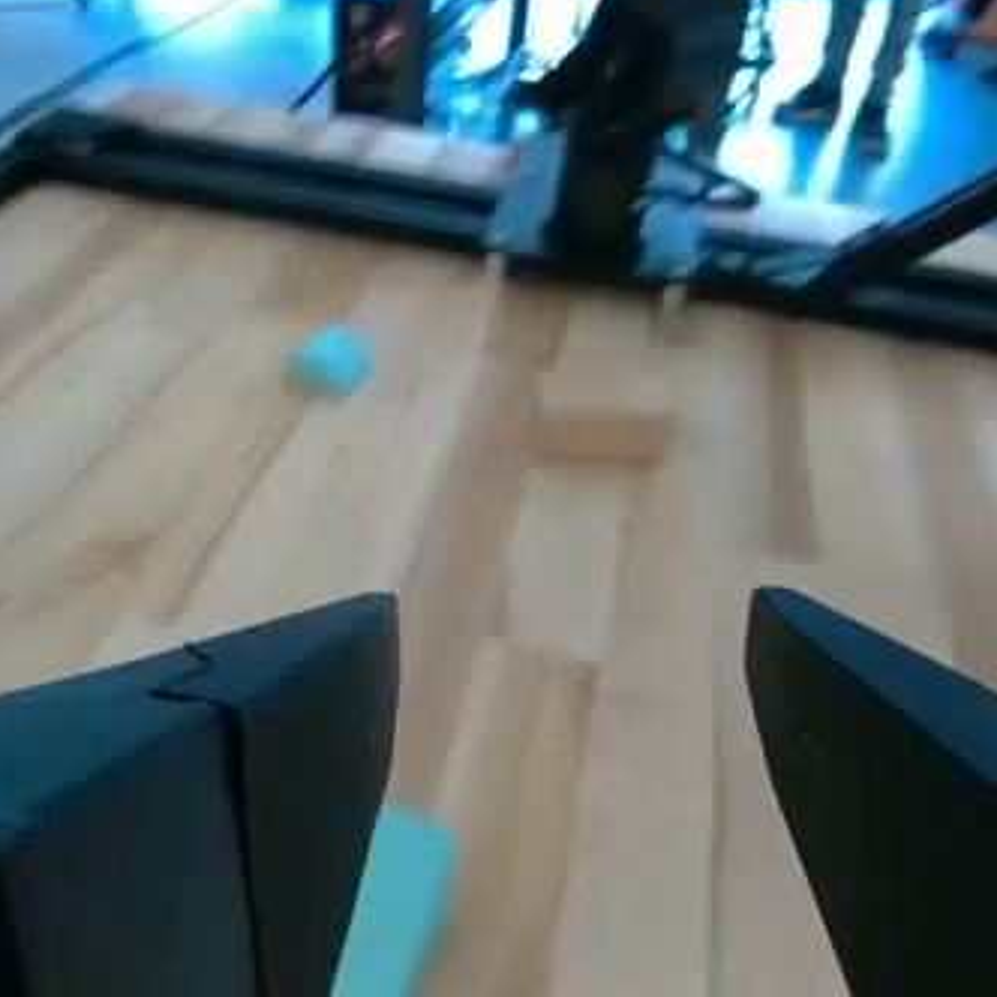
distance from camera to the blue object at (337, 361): 48 centimetres
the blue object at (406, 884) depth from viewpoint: 26 centimetres
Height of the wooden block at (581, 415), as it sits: 3 centimetres
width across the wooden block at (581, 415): 4 centimetres
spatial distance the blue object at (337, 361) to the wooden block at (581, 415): 12 centimetres
